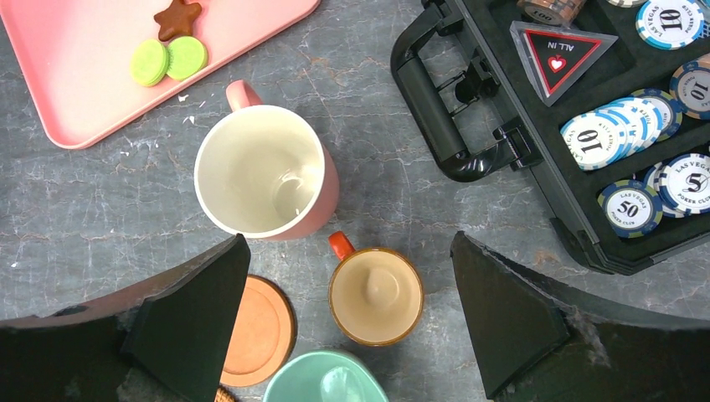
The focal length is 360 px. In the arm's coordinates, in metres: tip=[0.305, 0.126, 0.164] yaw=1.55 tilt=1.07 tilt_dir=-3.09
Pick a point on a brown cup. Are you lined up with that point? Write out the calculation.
Brown cup: pixel (376, 292)
Going straight down, the gripper lands at: (370, 253)
Offset right in the image ~ 0.002 m
Offset up in the image ~ -0.029 m
Image right, in the arm's axes = (cos(yaw), sin(yaw)) = (cos(1.55), sin(1.55)) = (0.021, 1.000)
Image up, in the arm's axes = (-sin(yaw), cos(yaw)) = (-1.000, 0.021)
Move = offset right * image right + offset up * image up = 0.002 * (0.021, 1.000) + (-0.029) * (-1.000, 0.021) = (0.029, 0.001) m
Target = tip + move = (0.305, 0.126) + (0.029, 0.001) = (0.334, 0.127) m
Distance to move = sqrt(0.029**2 + 0.001**2) = 0.029 m
Lined up (within 0.02 m)? 0.029 >= 0.02, so no
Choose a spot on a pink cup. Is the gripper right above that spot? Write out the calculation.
Pink cup: pixel (267, 184)
Going straight down, the gripper lands at: (370, 253)
Offset right in the image ~ -0.087 m
Offset up in the image ~ 0.058 m
Image right, in the arm's axes = (cos(yaw), sin(yaw)) = (cos(1.55), sin(1.55)) = (0.021, 1.000)
Image up, in the arm's axes = (-sin(yaw), cos(yaw)) = (-1.000, 0.021)
Move = offset right * image right + offset up * image up = -0.087 * (0.021, 1.000) + 0.058 * (-1.000, 0.021) = (-0.060, -0.086) m
Target = tip + move = (0.305, 0.126) + (-0.060, -0.086) = (0.245, 0.040) m
Distance to move = sqrt((-0.060)**2 + (-0.086)**2) = 0.105 m
Lined up (within 0.02 m)? 0.105 >= 0.02, so no
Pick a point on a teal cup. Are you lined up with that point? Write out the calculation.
Teal cup: pixel (324, 376)
Going straight down, the gripper lands at: (370, 253)
Offset right in the image ~ -0.042 m
Offset up in the image ~ -0.095 m
Image right, in the arm's axes = (cos(yaw), sin(yaw)) = (cos(1.55), sin(1.55)) = (0.021, 1.000)
Image up, in the arm's axes = (-sin(yaw), cos(yaw)) = (-1.000, 0.021)
Move = offset right * image right + offset up * image up = -0.042 * (0.021, 1.000) + (-0.095) * (-1.000, 0.021) = (0.094, -0.044) m
Target = tip + move = (0.305, 0.126) + (0.094, -0.044) = (0.399, 0.082) m
Distance to move = sqrt(0.094**2 + (-0.044)**2) = 0.104 m
Lined up (within 0.02 m)? 0.104 >= 0.02, so no
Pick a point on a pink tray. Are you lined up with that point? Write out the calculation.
Pink tray: pixel (74, 37)
Going straight down, the gripper lands at: (370, 253)
Offset right in the image ~ -0.309 m
Offset up in the image ~ 0.226 m
Image right, in the arm's axes = (cos(yaw), sin(yaw)) = (cos(1.55), sin(1.55)) = (0.021, 1.000)
Image up, in the arm's axes = (-sin(yaw), cos(yaw)) = (-1.000, 0.021)
Move = offset right * image right + offset up * image up = -0.309 * (0.021, 1.000) + 0.226 * (-1.000, 0.021) = (-0.232, -0.304) m
Target = tip + move = (0.305, 0.126) + (-0.232, -0.304) = (0.073, -0.178) m
Distance to move = sqrt((-0.232)**2 + (-0.304)**2) = 0.382 m
Lined up (within 0.02 m)? 0.382 >= 0.02, so no
